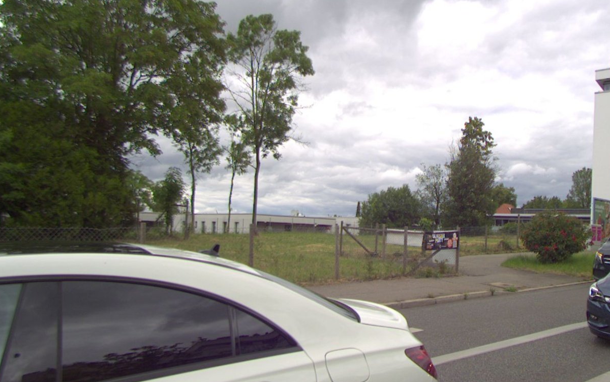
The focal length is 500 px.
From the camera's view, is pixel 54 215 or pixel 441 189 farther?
pixel 441 189

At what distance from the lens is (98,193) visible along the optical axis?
23.4 metres

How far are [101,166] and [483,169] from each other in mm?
50715

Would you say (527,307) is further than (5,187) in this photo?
No

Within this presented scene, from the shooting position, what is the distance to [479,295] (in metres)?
10.6

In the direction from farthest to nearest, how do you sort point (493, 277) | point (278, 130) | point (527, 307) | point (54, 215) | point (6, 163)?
1. point (278, 130)
2. point (54, 215)
3. point (6, 163)
4. point (493, 277)
5. point (527, 307)

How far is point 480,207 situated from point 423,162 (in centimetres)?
851

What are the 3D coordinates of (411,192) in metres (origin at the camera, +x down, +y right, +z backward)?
(0.17, 12.12, -56.28)

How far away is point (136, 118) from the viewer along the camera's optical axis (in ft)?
85.6

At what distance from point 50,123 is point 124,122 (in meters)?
3.89

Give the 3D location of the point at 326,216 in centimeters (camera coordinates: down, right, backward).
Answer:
(380, 345, -7907)

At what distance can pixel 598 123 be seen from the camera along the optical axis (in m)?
70.9

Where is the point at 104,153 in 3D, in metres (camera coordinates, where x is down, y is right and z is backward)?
(-1.75, -9.77, -26.31)

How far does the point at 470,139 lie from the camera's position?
63750 mm

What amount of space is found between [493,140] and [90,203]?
5536cm

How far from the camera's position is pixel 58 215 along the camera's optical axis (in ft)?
73.9

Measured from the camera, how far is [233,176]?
41.5 metres

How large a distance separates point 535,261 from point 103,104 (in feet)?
63.5

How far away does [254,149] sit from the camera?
35.2 meters

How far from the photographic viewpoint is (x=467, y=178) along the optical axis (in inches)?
2237

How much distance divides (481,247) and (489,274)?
30.5ft

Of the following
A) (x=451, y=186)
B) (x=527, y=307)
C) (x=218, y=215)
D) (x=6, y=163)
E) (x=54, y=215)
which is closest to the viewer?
(x=527, y=307)

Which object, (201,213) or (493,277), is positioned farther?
(201,213)
